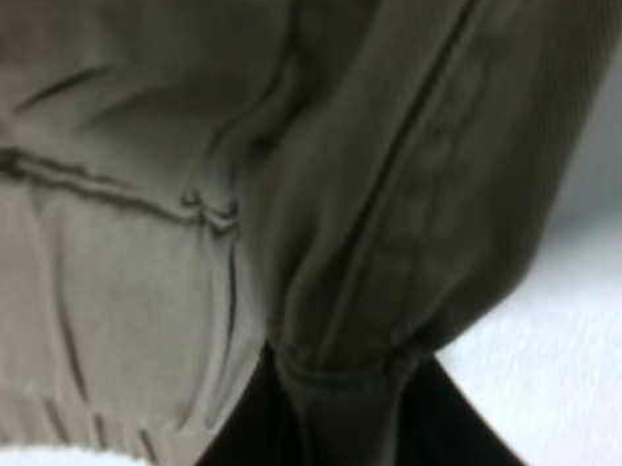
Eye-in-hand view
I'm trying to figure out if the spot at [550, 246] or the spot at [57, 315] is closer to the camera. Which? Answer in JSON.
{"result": "spot at [550, 246]"}

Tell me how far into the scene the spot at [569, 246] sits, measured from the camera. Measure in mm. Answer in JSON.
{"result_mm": 121}

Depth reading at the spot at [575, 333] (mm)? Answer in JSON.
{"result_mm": 129}

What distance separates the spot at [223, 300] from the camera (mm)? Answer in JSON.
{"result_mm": 136}

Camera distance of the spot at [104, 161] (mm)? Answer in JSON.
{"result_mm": 123}

